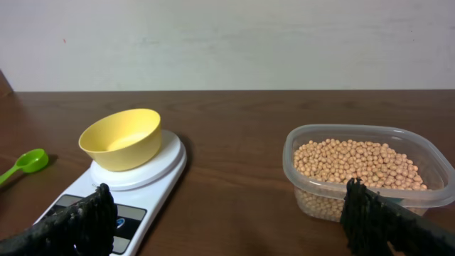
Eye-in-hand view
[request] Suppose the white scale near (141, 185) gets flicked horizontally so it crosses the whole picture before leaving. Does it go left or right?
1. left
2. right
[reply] 2. right
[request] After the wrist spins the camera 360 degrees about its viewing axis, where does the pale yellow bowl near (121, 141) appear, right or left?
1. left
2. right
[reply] 1. left
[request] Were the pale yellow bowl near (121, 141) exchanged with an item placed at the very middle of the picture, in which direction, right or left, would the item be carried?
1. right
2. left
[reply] 2. left
